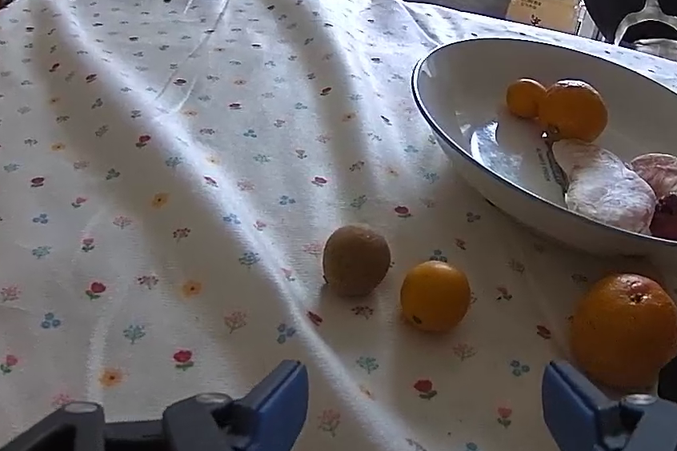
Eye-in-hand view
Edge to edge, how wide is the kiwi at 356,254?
2.5 cm.
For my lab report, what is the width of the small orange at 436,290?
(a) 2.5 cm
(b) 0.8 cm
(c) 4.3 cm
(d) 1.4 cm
a
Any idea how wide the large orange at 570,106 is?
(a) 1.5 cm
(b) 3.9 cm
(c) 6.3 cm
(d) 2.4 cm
b
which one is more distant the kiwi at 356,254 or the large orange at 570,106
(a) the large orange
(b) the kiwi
a
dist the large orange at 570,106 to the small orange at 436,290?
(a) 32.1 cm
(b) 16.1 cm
b
